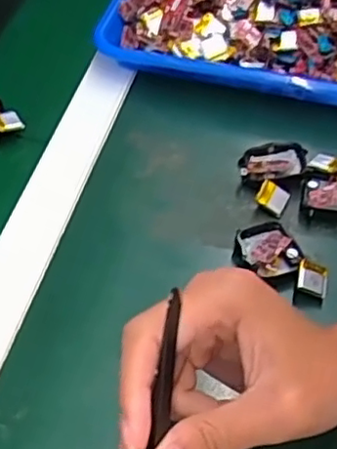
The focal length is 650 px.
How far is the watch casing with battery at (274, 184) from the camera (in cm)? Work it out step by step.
Edges: (275, 142), (275, 218)
Physical size: about 5.5 cm
Size in the image = 218 - 142 = 76 px
Depth = focal length * physical size / size in the image = 650 * 5.5 / 76 = 47.0 cm
